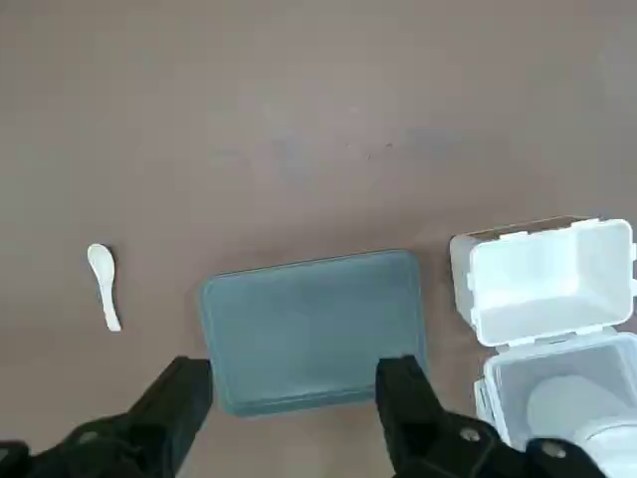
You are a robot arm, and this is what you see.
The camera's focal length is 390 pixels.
Q: distance camera the grey tray near (314, 329)
A: 62.7 centimetres
Q: Tell me the actual length of the grey tray near (314, 329).
A: 35.7 centimetres
